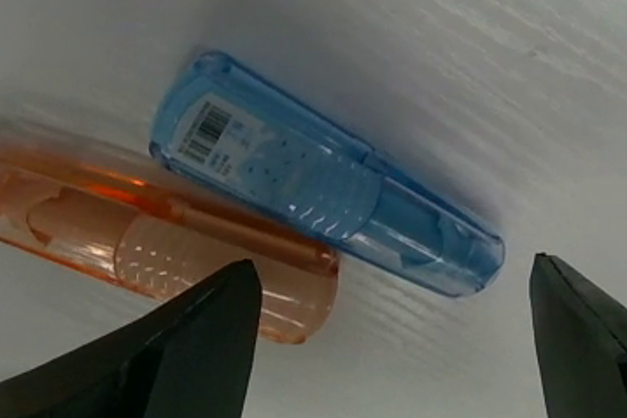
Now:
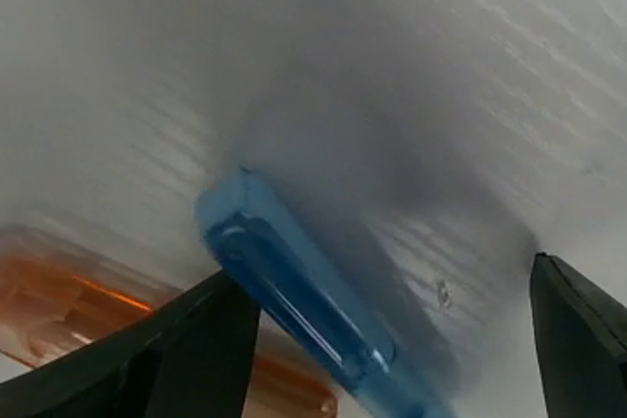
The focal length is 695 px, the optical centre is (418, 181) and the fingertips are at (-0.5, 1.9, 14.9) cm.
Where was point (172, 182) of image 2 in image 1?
[147, 63]
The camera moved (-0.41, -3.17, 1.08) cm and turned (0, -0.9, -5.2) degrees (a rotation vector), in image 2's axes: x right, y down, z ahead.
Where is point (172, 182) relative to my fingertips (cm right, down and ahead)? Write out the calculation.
Same point in image 1: (147, 63)
Lens distortion: small
Corrected for the turn = (147, 63) rotated by (0, 0.9, 5.2) degrees = (171, 40)
Shift in y = 40 − 182 = -142 px
Pixels from centre = 40 − 181 = -141 px
Depth = (focal length × move down − pixels from centre × move ahead) ÷ shift = (695 × (-3.17) − (-141) × 1.08) ÷ (-142) = (-2203.15 − (-152.28)) ÷ (-142) = -2050.87 ÷ (-142) = 14.4 cm
Right of the camera = (x − centre x) × depth ÷ focal length = (172 − 418) × 14.4 ÷ 695 = -5.1 cm
Down from the camera = (y − centre y) × depth ÷ focal length = (182 − 181) × 14.4 ÷ 695 = 0.0 cm
From the fingertips = (right, down, depth) − fingertips = (-5.1, 0.0, 14.4) − (-0.5, 1.9, 14.9) = (-4.6, -1.9, -0.5) cm
Is that point where the fingertips would close? maybe
